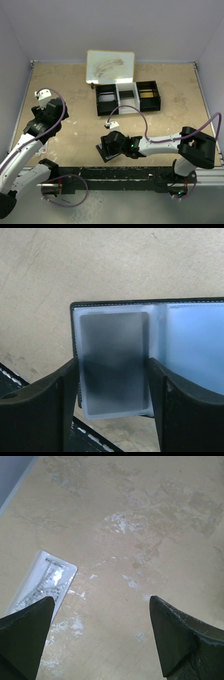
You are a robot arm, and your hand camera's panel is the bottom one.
how about pixel (19, 637), is it farther than 4.6 inches from the camera
(yes/no) No
What's the depth to pixel (144, 574)? Reply in plain English. Pixel (144, 574) sits about 13.2 inches away.
Find the distance between the pale credit card at pixel (43, 584) and the camera. Reply in plain English. About 12.8 inches from the camera.
Check whether the distance from the camera to pixel (104, 529) exceeds 30 inches. (yes/no) No
How far into the scene is pixel (34, 545), counting from the camera? Reply in plain English. Approximately 13.4 inches.
Looking at this photo, what's the depth of pixel (112, 572)? Reply in plain English. Close to 13.2 inches.
depth from camera for pixel (184, 479)
Reply in plain English. The depth is 14.7 inches.
